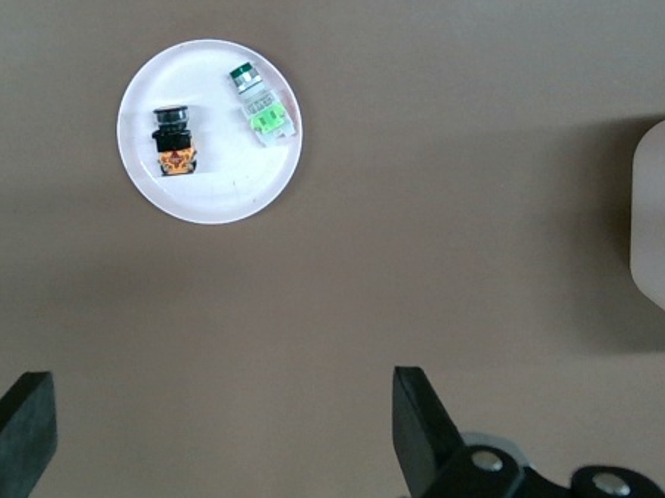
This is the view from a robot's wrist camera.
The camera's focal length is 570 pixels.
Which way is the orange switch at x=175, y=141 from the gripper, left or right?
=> left
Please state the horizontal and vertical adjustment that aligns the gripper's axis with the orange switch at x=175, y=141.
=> 7.7 centimetres to the left and 5.1 centimetres up
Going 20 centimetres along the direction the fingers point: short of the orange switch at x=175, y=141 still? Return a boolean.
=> true
